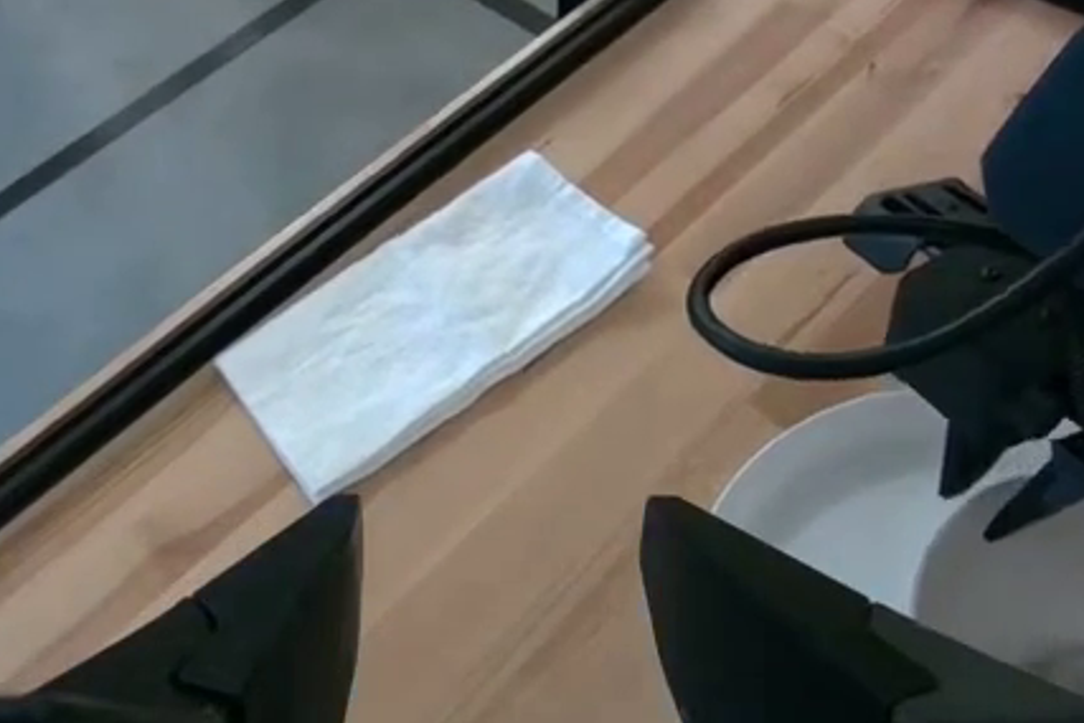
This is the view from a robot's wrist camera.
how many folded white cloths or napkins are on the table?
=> There is one folded white napkin on the table.
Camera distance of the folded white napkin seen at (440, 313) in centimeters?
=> 47.1 centimeters.
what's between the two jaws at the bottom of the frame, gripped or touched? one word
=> Nothing
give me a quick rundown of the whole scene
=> A folded white napkin lies on a striped wooden tabletop near its black edge, with a grey floor beyond. On the right, a dark robot arm with a looped black cable reaches over white round dishware. Two black gripper jaws are at the bottom of the view.
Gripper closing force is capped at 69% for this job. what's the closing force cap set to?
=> The closing force is capped at 69%.
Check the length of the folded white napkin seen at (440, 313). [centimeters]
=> 23.8 centimeters.
